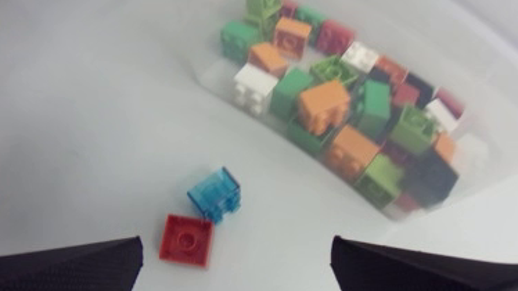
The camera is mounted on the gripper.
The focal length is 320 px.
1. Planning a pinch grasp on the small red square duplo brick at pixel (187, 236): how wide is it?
approx. 3.3 cm
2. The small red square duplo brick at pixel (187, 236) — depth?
approx. 20.9 cm
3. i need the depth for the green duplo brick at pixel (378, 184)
approx. 20.7 cm
